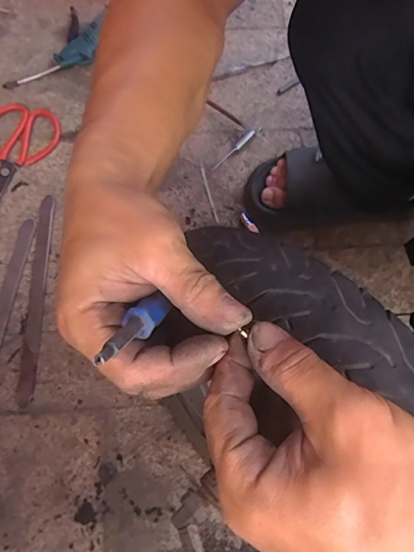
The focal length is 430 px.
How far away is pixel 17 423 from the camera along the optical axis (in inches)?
20.88

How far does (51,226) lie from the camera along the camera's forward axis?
0.606 m

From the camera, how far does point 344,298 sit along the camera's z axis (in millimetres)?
231

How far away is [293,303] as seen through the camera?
231 millimetres

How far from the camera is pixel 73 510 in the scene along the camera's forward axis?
19.95 inches

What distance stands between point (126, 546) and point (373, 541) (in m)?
0.454

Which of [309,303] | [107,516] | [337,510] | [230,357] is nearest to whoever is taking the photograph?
[337,510]

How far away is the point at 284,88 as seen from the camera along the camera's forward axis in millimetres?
687

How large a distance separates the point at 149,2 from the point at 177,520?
1.202 feet

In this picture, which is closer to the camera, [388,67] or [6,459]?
[388,67]

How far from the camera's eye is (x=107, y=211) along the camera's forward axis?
20.6cm

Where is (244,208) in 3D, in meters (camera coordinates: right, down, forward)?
(0.054, -0.097, 0.617)

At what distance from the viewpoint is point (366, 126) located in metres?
0.328

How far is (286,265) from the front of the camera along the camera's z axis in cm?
24.8

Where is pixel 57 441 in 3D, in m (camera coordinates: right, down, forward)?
(-0.184, 0.204, 0.527)

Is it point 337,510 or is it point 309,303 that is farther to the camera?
point 309,303

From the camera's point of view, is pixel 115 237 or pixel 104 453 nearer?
pixel 115 237

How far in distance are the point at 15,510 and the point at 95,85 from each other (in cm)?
48.7

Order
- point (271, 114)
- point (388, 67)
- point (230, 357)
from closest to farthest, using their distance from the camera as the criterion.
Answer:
1. point (230, 357)
2. point (388, 67)
3. point (271, 114)

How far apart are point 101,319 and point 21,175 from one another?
20.32 inches

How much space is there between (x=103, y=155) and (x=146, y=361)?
12.1cm

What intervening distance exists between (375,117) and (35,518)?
551mm

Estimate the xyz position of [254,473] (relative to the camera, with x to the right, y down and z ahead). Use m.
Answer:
(0.017, 0.072, 0.155)
